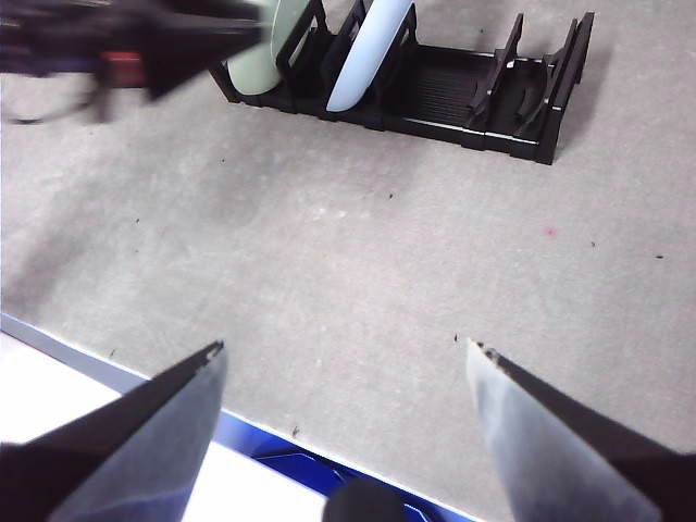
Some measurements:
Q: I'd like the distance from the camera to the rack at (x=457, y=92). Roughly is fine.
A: 54 centimetres.
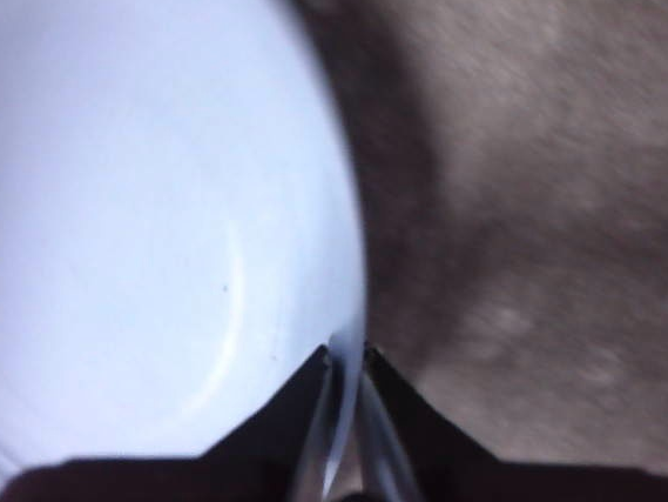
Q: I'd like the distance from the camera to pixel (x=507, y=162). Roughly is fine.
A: 12 centimetres.
